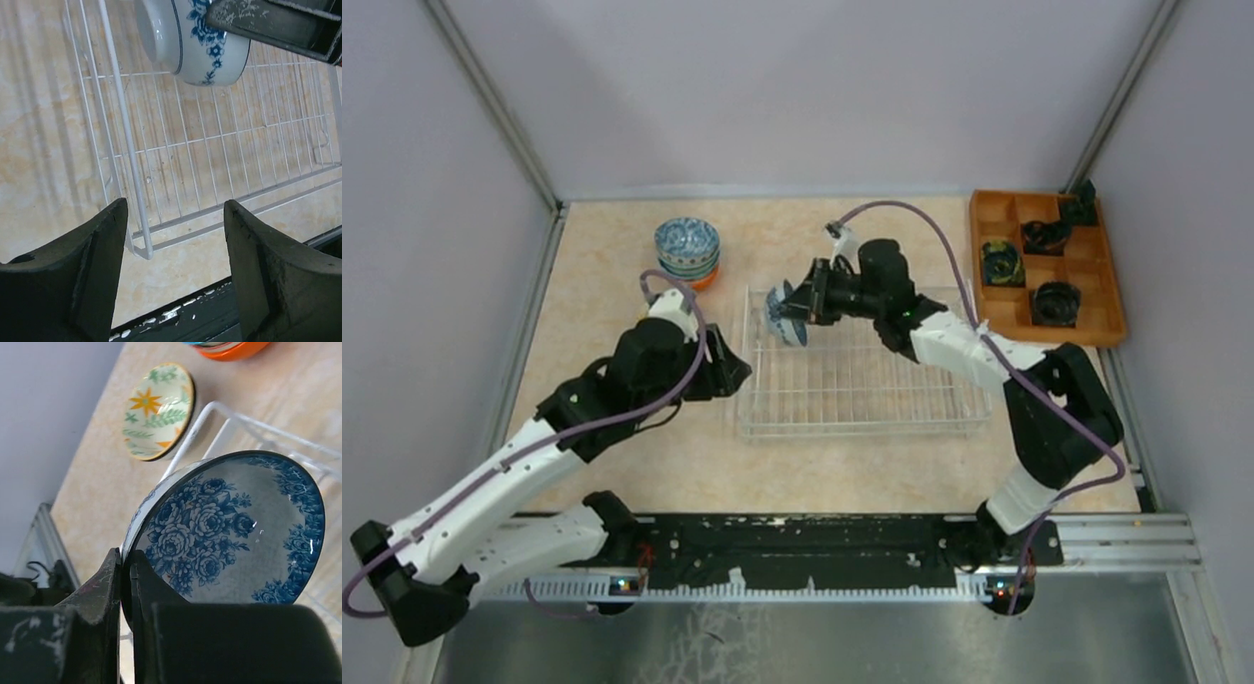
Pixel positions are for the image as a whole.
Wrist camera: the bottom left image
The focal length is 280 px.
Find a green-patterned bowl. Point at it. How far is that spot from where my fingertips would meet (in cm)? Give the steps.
Where the fingertips would meet: at (129, 553), depth ~ 14.9 cm
Green-patterned bowl: at (158, 410), depth ~ 39.4 cm
Ahead = object depth - fingertip depth = 39.4 - 14.9 = 24.5 cm
Right of the fingertips ~ 3.5 cm
Down from the fingertips ~ -16.9 cm
Straight-line distance = sqrt(ahead**2 + right**2 + down**2) = sqrt(24.5**2 + 3.5**2 + (-16.9)**2) = 30.0 cm
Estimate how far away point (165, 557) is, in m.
0.160
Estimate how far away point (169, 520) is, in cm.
15.7
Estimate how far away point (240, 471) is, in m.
0.158
